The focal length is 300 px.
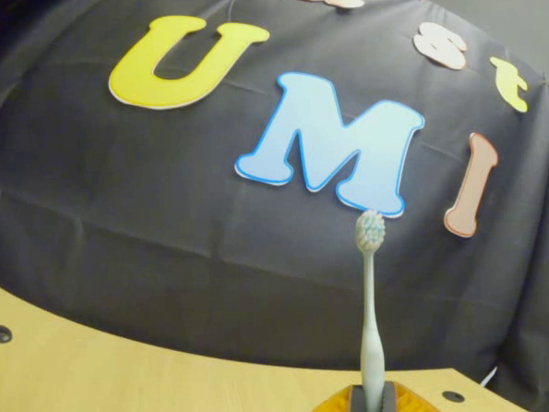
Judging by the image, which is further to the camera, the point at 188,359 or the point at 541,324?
the point at 541,324

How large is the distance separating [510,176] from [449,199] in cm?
33.6

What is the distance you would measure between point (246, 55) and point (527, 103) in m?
1.140

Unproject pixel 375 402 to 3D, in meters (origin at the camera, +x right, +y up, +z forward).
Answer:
(0.036, -0.094, 0.092)

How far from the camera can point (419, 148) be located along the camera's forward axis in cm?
75.8

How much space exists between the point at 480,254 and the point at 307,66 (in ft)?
2.776

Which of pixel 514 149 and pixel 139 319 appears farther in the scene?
pixel 514 149

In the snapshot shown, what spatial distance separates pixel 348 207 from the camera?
0.696 metres

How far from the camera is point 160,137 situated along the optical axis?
659mm

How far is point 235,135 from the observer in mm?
694

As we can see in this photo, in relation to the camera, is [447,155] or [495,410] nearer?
[495,410]

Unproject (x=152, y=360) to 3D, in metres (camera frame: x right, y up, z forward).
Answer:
(-0.274, -0.318, 0.476)

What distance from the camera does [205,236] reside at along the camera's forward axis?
2.086 ft

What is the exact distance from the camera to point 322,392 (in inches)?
19.05

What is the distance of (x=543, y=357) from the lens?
0.528 meters

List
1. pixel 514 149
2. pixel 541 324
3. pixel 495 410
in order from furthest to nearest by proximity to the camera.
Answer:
pixel 514 149 → pixel 541 324 → pixel 495 410

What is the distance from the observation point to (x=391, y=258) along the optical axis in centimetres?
68.7

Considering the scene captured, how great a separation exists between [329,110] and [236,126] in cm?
25.0

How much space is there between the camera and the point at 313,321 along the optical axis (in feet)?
2.079

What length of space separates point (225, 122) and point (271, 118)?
11.5 cm

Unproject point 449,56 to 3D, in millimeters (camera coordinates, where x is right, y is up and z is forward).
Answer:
(576, 680, 831)

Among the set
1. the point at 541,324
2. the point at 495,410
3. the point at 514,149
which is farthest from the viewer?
the point at 514,149

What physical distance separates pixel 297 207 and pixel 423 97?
0.577 m
